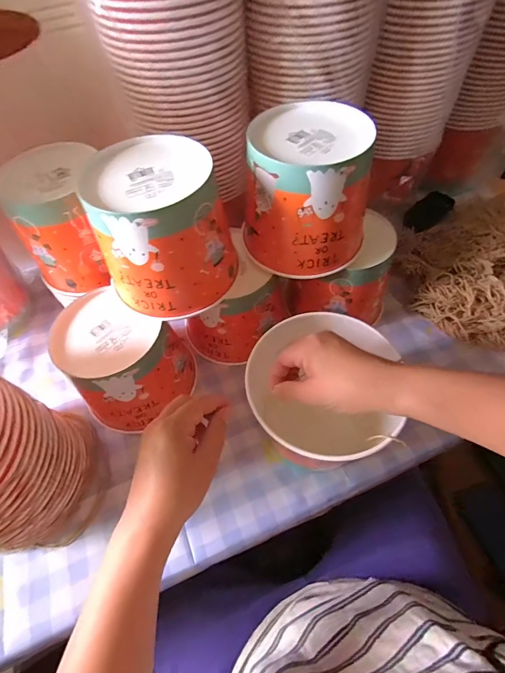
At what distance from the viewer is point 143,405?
1.398 feet

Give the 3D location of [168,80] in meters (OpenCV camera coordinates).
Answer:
(-0.094, -0.287, 0.381)

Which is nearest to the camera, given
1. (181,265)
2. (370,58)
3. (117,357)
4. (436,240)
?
(181,265)

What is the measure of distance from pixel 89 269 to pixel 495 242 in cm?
60.8

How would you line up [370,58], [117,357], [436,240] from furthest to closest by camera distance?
[436,240] > [370,58] > [117,357]

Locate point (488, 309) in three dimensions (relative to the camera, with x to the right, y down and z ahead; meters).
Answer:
(0.349, -0.041, 0.504)

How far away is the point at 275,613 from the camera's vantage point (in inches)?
17.49

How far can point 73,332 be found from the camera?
1.333 feet

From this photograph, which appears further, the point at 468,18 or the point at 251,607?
the point at 251,607

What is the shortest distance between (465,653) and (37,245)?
0.583 meters

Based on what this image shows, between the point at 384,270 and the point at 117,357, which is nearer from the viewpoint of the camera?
the point at 117,357

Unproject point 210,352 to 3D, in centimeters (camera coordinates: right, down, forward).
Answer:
(-6.3, 2.4, 50.9)

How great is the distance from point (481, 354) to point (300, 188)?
1.254ft

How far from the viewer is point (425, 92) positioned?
472mm

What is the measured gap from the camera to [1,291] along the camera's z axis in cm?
50.2

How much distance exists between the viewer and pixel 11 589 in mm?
376

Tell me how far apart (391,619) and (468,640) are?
6.4cm

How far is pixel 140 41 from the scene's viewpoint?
0.351 m

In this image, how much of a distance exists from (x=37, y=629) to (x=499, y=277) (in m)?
0.735

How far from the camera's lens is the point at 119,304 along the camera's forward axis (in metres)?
0.430

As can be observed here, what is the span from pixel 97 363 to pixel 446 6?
576mm

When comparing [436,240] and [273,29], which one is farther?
[436,240]

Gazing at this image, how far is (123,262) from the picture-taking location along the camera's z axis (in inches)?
13.54
